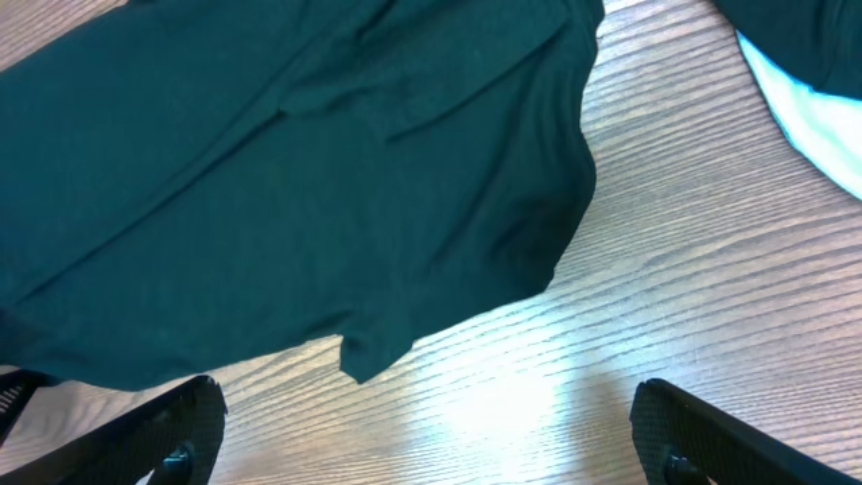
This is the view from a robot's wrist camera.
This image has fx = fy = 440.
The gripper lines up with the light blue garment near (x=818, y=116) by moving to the right.
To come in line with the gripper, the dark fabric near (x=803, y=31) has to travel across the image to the left.
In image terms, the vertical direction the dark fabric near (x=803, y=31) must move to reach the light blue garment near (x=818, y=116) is down.
